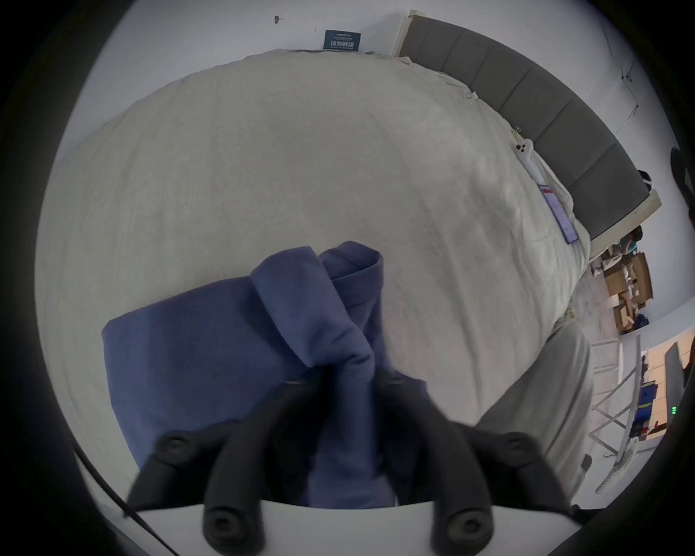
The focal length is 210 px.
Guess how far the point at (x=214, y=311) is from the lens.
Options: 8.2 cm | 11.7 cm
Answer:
11.7 cm
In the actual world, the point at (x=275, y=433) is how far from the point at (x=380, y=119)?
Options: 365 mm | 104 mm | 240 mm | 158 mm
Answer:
365 mm
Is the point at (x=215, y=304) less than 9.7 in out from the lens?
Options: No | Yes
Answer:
Yes
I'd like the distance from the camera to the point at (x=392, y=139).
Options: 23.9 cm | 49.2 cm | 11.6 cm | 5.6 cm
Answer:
23.9 cm
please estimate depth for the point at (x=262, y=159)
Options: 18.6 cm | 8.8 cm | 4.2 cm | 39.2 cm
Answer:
18.6 cm
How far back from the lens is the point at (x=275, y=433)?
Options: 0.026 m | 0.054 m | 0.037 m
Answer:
0.054 m
